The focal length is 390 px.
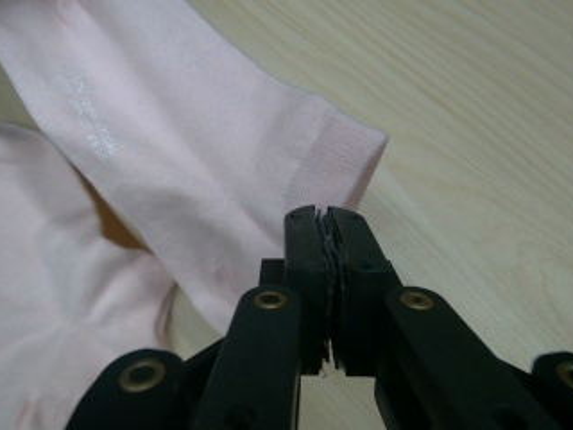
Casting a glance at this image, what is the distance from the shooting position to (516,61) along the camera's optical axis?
9.20 inches

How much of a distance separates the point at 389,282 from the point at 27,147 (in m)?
0.20

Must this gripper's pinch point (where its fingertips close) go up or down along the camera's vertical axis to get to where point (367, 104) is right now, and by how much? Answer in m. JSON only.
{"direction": "up", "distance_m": 0.068}

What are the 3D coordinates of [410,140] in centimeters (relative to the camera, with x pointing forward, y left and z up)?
(21.1, -6.8, 4.0)

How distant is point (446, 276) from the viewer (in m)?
0.19

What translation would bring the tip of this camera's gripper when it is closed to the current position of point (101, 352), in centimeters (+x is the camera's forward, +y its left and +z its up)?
(5.0, 8.7, -5.1)

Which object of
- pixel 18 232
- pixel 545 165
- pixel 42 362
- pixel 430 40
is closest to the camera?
pixel 42 362

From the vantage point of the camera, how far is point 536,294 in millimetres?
185

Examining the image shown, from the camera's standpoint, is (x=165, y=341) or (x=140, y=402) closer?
(x=140, y=402)

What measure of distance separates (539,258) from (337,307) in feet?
0.53

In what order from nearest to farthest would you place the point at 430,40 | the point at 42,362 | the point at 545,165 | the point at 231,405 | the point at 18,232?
the point at 231,405
the point at 42,362
the point at 18,232
the point at 545,165
the point at 430,40

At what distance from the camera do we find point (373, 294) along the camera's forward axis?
73mm

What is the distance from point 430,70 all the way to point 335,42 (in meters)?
0.06

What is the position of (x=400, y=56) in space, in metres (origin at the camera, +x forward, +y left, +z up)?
(0.231, -0.068, 0.094)

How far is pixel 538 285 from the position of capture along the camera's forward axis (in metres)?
0.19

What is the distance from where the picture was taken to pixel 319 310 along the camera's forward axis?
7.7 cm

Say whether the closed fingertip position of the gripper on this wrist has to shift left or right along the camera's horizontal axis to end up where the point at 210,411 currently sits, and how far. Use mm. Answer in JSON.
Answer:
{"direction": "left", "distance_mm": 18}

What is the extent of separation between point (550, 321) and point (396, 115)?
5.03 inches

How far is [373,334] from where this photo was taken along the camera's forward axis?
2.97 inches

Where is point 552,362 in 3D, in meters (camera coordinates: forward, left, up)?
(0.056, -0.039, -0.022)

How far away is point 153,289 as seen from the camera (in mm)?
169

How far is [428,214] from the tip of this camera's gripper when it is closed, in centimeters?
10.6

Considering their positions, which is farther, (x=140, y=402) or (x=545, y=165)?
(x=545, y=165)

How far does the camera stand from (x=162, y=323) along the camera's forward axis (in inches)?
6.69

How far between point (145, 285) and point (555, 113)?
0.24 m

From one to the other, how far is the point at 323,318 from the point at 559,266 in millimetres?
171

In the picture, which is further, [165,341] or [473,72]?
[473,72]
